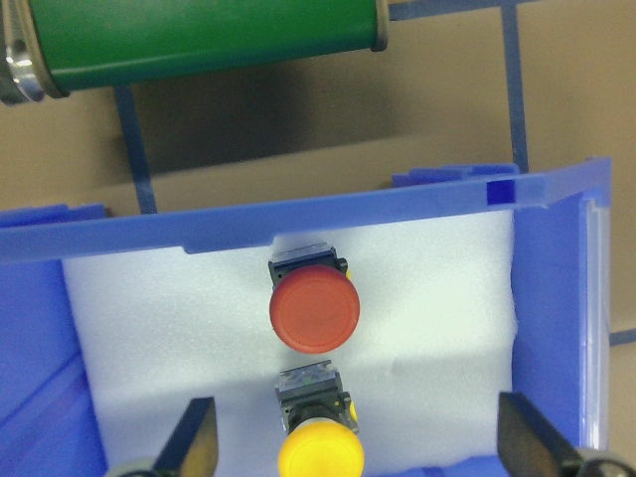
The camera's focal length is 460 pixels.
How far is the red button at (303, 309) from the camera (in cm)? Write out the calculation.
Actual span ≈ 3.7 cm
Edges: (270, 309), (359, 309)
Span in pixels = 359 - 270 = 89 px
Distance from the camera = focal length · actual span / span in pixels = 460 · 3.7 / 89 = 19.1 cm
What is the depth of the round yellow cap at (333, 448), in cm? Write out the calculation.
Actual span ≈ 3.5 cm
Edges: (282, 448), (362, 448)
Span in pixels = 362 - 282 = 80 px
Distance from the camera = focal length · actual span / span in pixels = 460 · 3.5 / 80 = 20.1 cm
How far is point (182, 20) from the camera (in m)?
0.20
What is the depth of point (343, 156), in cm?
28.8
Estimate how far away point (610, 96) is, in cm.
29.4
